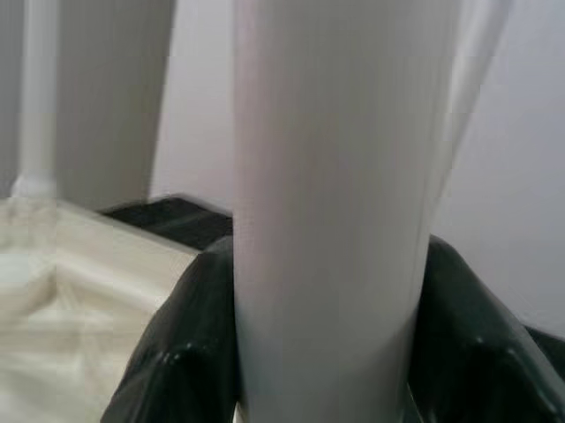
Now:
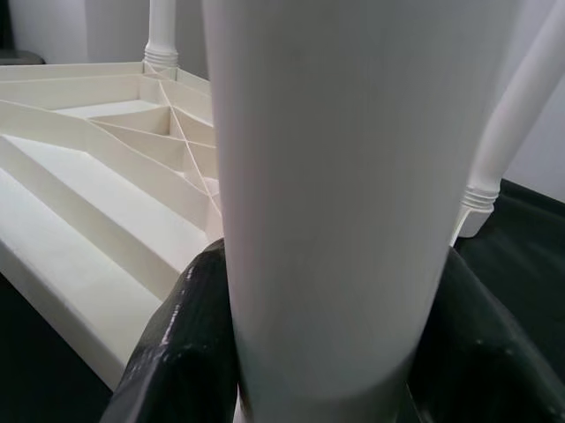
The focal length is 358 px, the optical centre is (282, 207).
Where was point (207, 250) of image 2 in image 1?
on the gripper
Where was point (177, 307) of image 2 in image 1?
on the gripper
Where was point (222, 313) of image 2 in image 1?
on the gripper
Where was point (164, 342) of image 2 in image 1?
on the gripper
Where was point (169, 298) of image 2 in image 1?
on the gripper
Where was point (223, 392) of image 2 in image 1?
on the gripper
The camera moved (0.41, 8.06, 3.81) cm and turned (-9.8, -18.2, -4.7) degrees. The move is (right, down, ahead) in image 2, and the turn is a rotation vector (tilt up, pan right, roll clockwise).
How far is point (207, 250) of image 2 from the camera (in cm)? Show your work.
Match in image 1: it moves with the camera, so can't triangulate
Estimated depth: about 7.4 cm
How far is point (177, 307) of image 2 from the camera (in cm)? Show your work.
Match in image 1: it moves with the camera, so can't triangulate
Estimated depth: about 6.0 cm
